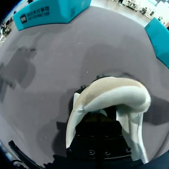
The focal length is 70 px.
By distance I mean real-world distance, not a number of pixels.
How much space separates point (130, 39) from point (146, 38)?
166 millimetres

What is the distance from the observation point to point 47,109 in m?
0.14

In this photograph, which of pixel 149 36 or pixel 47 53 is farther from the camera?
pixel 149 36

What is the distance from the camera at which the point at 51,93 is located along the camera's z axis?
146 millimetres

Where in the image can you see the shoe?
(112, 93)

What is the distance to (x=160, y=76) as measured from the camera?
179mm

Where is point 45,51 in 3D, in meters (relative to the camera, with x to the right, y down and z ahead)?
(-0.110, -0.088, 0.170)

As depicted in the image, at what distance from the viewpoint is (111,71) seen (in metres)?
0.17

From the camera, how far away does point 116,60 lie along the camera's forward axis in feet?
0.57

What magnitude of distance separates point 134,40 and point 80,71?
0.832 feet

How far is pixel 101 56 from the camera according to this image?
173mm

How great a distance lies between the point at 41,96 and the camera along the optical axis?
0.469 ft

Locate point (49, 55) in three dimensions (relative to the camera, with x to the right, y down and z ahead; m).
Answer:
(-0.093, -0.074, 0.167)

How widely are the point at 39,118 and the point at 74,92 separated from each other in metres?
0.10

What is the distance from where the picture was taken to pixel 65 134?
12.7 centimetres

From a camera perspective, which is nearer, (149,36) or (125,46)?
(125,46)

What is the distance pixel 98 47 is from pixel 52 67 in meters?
0.13

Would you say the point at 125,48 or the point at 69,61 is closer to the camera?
the point at 69,61
